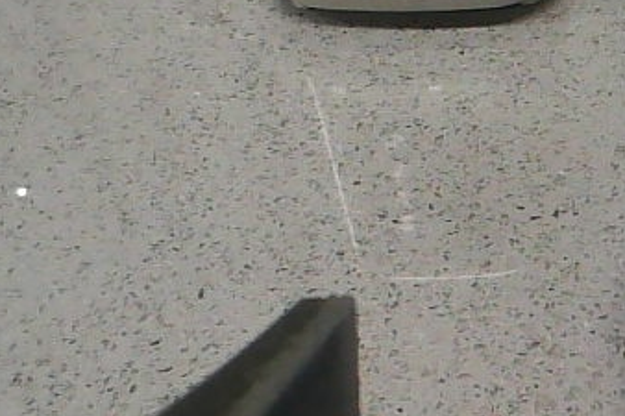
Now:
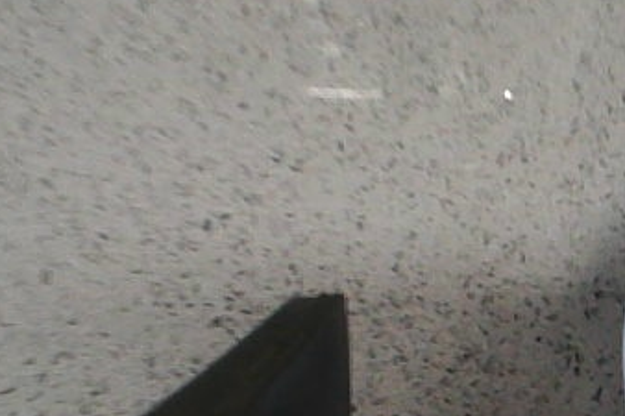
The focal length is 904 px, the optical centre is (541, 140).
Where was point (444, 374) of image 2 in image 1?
[516, 358]
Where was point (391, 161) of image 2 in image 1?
[470, 216]
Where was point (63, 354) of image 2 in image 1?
[210, 345]
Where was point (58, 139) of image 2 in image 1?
[214, 206]
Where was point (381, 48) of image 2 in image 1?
[462, 145]
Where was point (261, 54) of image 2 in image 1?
[370, 150]
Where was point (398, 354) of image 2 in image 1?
[477, 344]
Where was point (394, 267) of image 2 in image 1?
[473, 285]
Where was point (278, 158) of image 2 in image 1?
[382, 215]
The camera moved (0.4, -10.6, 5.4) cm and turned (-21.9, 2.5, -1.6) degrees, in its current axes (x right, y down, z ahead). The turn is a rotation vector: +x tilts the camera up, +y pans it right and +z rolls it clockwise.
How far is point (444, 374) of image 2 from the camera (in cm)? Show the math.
Same point in image 1: (516, 358)
Lens distortion: small
Without the rotation = (516, 358) rotated by (21.9, -2.5, 1.6) degrees = (476, 6)
Disparity in y = 6 - 374 = -368 px
Pixels from centre = 6 - 140 = -134 px
Depth = (focal length * move down - pixels from centre * move ahead) / disparity = (904 * (-10.6) - (-134) * 5.4) / (-368) = (-9582.4 - (-723.6)) / (-368) = -8858.8 / (-368) = 24.1 cm
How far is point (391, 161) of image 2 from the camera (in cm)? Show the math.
Same point in image 1: (470, 216)
Lens distortion: small
Without the rotation = (470, 216) rotated by (21.9, -2.5, 1.6) degrees = (429, -141)
Disparity in y = -141 - 161 = -302 px
Pixels from centre = -141 - 140 = -281 px
Depth = (focal length * move down - pixels from centre * move ahead) / disparity = (904 * (-10.6) - (-281) * 5.4) / (-302) = (-9582.4 - (-1517.4)) / (-302) = -8065 / (-302) = 26.7 cm
